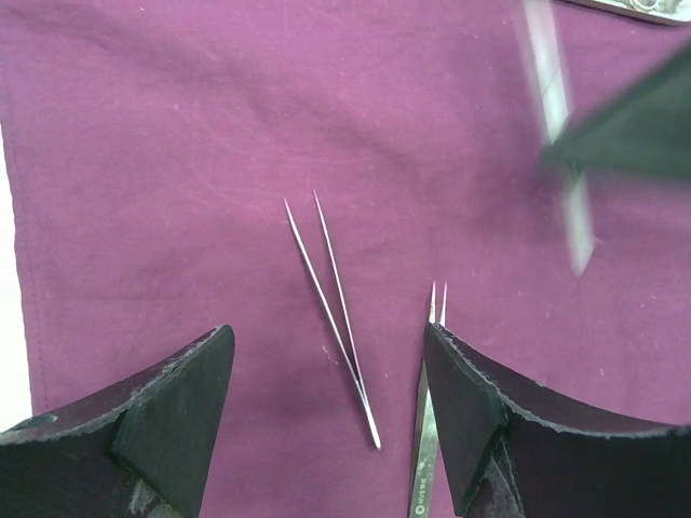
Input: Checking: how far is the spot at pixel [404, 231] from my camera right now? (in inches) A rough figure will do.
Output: 9 inches
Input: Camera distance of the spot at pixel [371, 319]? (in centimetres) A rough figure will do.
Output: 22 centimetres
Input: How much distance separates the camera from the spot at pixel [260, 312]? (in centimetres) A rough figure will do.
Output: 20 centimetres
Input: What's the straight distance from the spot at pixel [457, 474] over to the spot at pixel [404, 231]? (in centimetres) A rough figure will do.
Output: 13 centimetres
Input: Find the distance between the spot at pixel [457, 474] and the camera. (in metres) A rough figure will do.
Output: 0.11 metres
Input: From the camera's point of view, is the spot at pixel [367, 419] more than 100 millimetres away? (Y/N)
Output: Y
